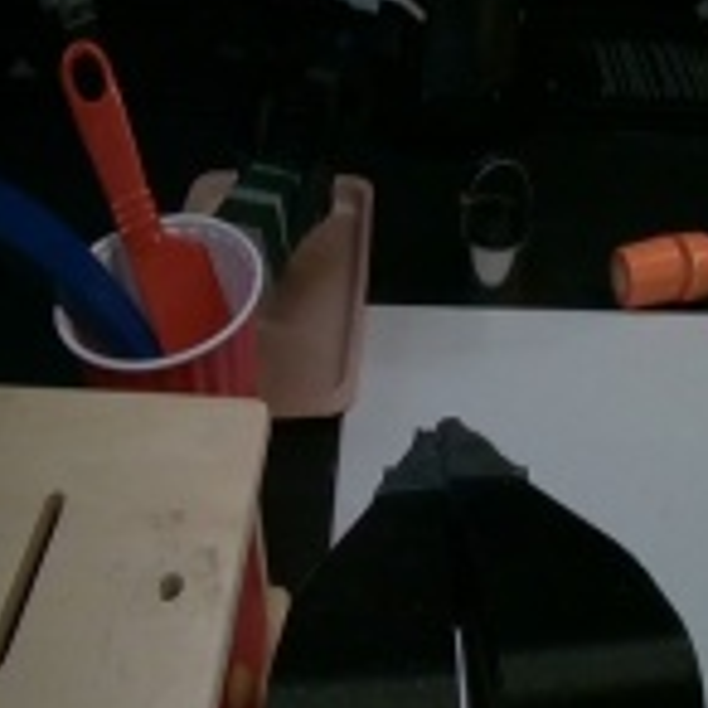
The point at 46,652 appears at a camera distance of 9.0 inches.
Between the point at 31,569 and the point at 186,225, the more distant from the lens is the point at 186,225.
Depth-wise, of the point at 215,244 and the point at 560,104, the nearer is the point at 215,244.
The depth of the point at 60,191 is 23.8 inches.
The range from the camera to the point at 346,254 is 21.0 inches.
